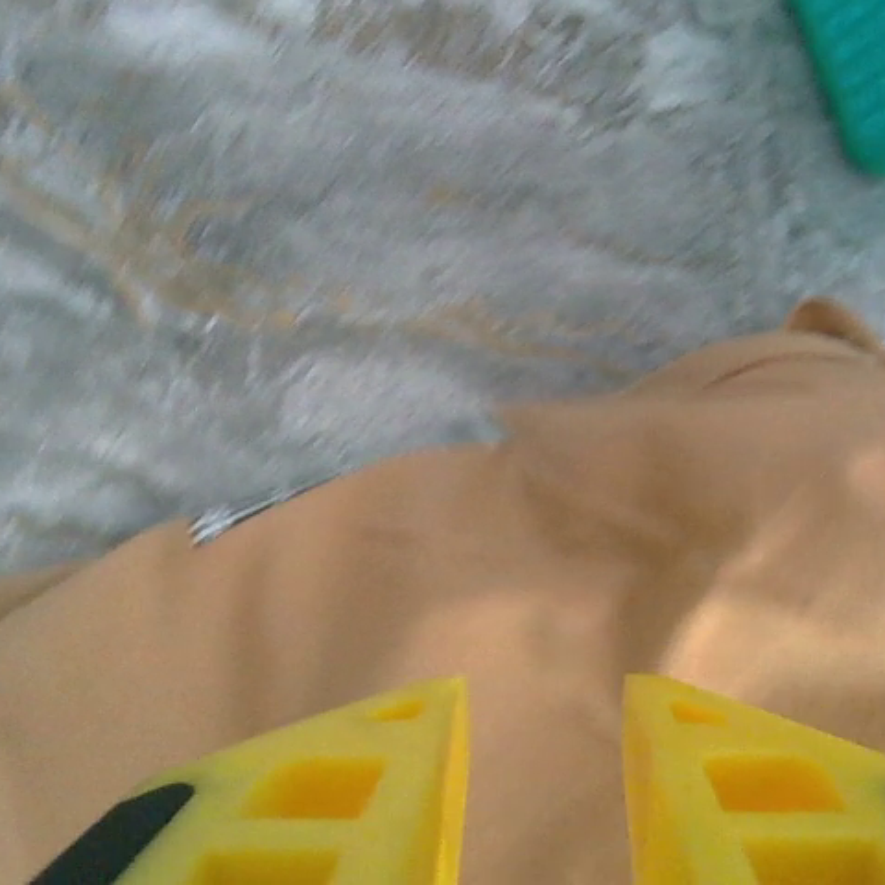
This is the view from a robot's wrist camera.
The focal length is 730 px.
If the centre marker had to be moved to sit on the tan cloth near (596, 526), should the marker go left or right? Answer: right
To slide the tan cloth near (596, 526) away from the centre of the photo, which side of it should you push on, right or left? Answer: left
